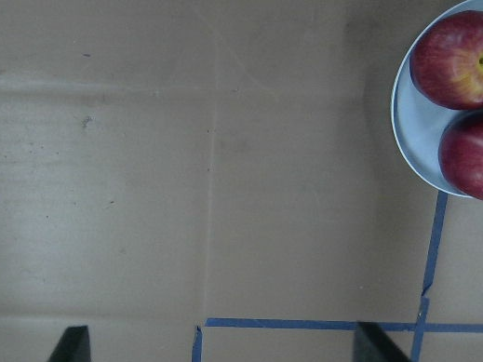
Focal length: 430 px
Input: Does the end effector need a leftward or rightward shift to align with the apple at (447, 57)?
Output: right
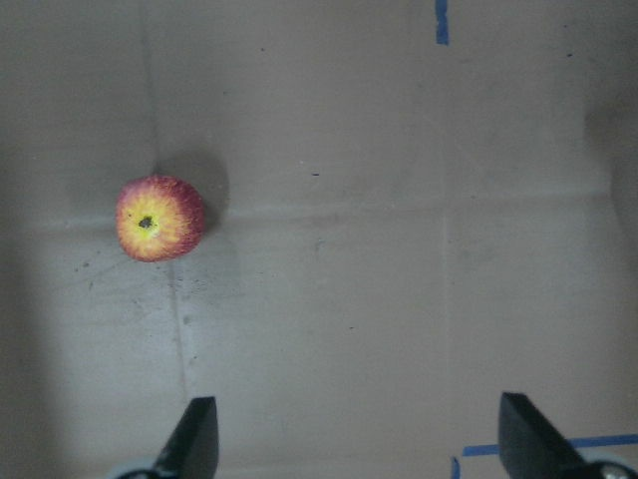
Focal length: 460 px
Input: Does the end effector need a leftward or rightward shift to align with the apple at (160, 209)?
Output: left
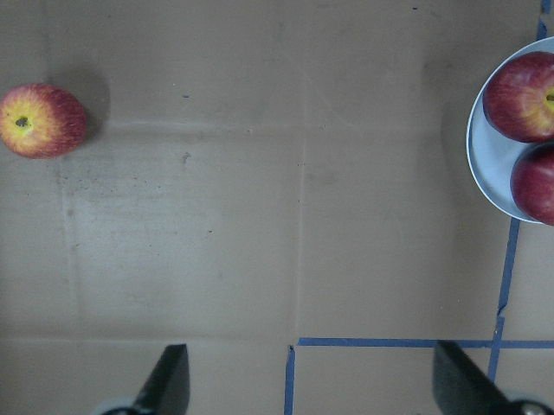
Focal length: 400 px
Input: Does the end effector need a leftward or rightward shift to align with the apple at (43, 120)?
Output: left
